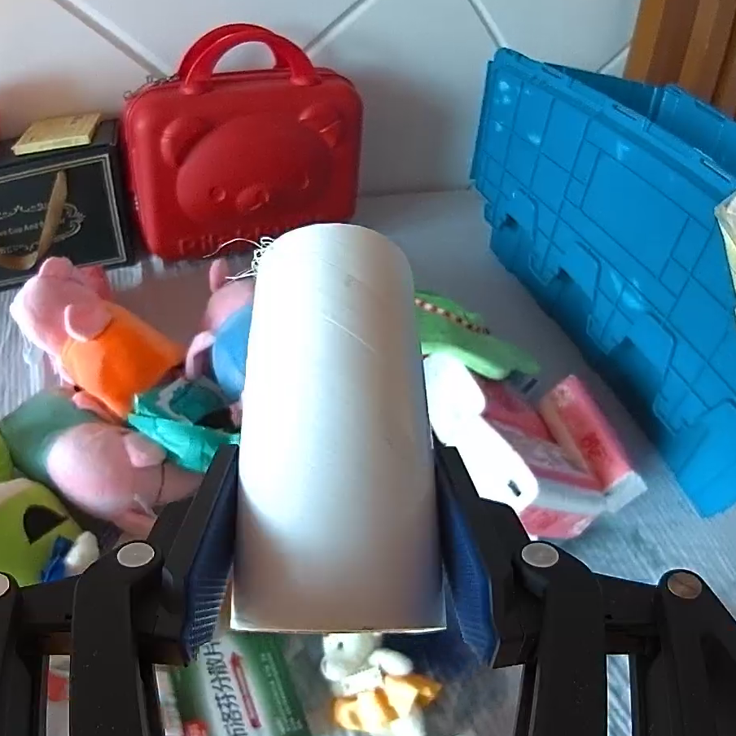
Let me know the depth of the blue crate at <604, 181>. (Unit: centimetres)
Answer:
Around 43.7 centimetres
will need to grip the white cylinder at <338, 526>, how wide is it
(Unit: centimetres)
Answer:
Around 4.1 centimetres
